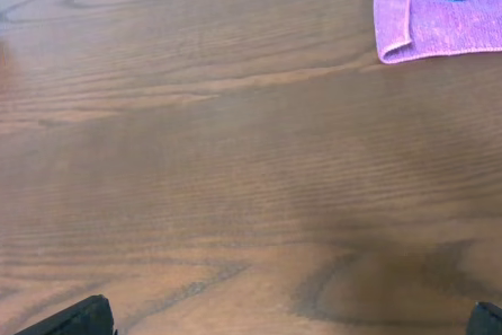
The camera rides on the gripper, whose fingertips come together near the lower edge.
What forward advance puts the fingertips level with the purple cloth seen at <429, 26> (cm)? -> about 31.4 cm
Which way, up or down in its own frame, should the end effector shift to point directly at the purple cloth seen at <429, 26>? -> up
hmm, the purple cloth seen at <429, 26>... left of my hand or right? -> right
